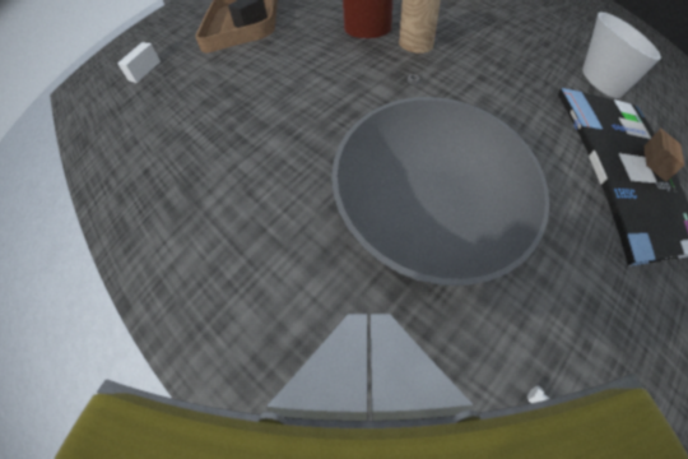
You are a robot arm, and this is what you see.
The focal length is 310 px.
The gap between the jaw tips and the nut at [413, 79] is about 234 mm.
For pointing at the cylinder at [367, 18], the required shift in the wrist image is up.
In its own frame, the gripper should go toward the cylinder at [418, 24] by 50 mm right and 145 mm up.
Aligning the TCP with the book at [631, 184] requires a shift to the right.
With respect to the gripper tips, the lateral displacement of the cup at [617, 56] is 272 mm right.
